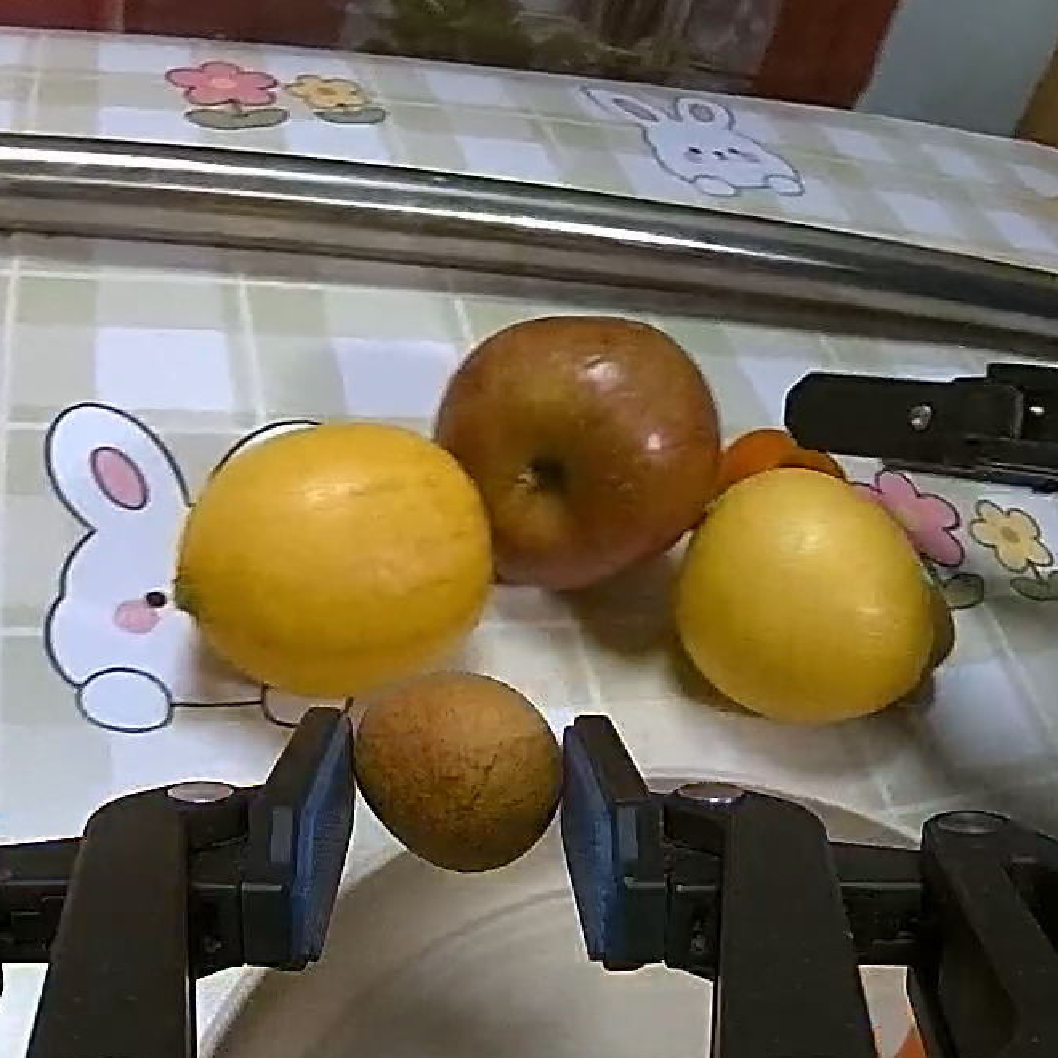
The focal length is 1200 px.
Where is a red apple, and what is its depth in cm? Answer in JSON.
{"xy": [577, 449], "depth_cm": 25.6}
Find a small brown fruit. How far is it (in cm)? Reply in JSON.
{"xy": [457, 770], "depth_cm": 13.9}
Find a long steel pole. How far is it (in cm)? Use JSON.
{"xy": [313, 209], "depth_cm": 34.9}
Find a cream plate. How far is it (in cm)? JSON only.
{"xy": [473, 978], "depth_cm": 20.6}
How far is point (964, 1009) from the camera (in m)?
0.074
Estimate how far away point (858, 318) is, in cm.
42.1
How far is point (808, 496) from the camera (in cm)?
25.8
